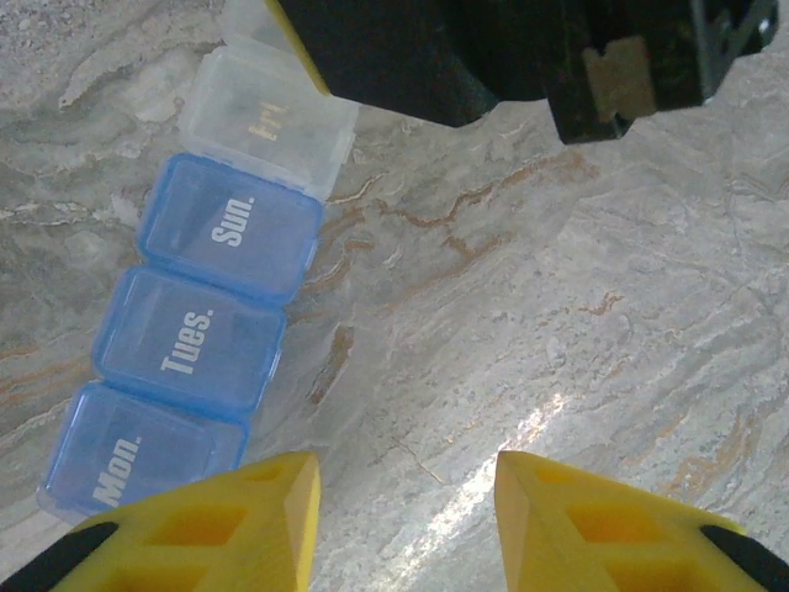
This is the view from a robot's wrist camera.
| the pill box at pixel (181,342) grip opening | 2.9 cm |
| camera depth of the pill box at pixel (181,342) | 11.3 cm |
